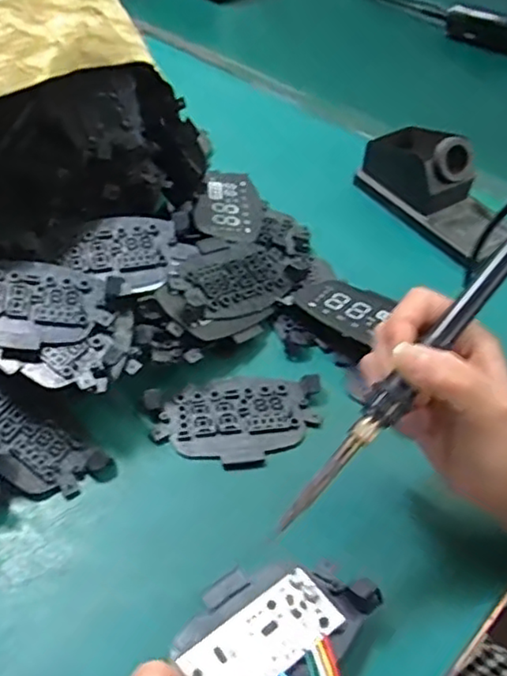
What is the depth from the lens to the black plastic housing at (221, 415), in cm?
43.2
